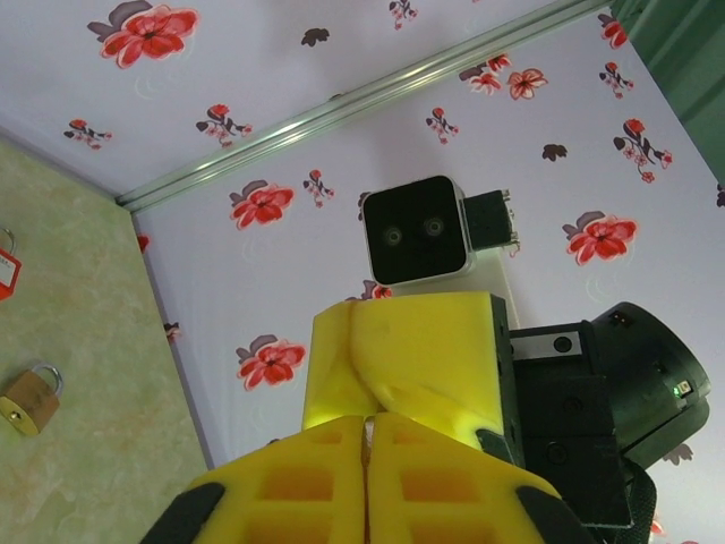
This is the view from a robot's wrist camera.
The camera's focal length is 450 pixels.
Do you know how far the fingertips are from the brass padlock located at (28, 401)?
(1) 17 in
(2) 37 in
(1) 17 in
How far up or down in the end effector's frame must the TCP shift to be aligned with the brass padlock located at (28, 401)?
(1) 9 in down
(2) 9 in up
(1) 9 in down
